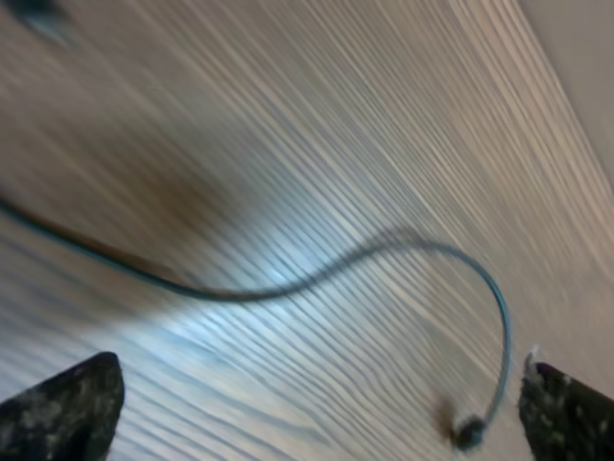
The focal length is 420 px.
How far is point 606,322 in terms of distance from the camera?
0.308m

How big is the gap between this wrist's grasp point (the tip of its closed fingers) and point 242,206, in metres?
0.107

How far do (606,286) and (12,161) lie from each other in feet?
1.222

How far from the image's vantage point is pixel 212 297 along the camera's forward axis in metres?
0.186

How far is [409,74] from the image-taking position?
0.214 m

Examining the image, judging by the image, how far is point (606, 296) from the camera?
30.4 cm

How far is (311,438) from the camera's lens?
21.4 cm

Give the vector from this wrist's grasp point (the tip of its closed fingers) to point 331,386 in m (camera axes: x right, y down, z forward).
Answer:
(0.009, 0.047, 0.120)

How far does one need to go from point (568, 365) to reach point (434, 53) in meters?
0.242

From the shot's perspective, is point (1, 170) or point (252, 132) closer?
point (1, 170)

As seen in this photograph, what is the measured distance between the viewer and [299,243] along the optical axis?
20.0cm

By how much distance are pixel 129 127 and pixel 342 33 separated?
0.106 meters

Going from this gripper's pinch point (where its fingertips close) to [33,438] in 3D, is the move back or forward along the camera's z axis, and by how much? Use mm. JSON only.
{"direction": "back", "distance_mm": 26}

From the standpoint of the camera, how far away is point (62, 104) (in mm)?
157

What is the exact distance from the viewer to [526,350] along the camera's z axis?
0.273 metres

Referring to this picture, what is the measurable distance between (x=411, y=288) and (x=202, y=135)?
135mm

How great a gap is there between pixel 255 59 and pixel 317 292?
111 mm

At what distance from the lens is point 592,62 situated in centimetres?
23.2

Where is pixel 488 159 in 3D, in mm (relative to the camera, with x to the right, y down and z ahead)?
(108, -42, 242)

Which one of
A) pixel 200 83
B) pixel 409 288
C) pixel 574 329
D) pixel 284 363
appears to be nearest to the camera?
pixel 200 83

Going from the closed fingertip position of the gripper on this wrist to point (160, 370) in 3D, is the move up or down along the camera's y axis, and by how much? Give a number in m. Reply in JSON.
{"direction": "down", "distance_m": 0.026}

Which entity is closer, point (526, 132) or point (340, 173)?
point (340, 173)

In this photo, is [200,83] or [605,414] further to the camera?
[200,83]

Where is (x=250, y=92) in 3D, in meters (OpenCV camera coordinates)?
(-0.025, -0.060, 0.183)

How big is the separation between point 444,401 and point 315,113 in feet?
0.609

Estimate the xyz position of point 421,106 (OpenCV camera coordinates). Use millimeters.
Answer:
(61, -66, 219)

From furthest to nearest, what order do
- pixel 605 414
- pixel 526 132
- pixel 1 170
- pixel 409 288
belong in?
pixel 526 132, pixel 409 288, pixel 1 170, pixel 605 414
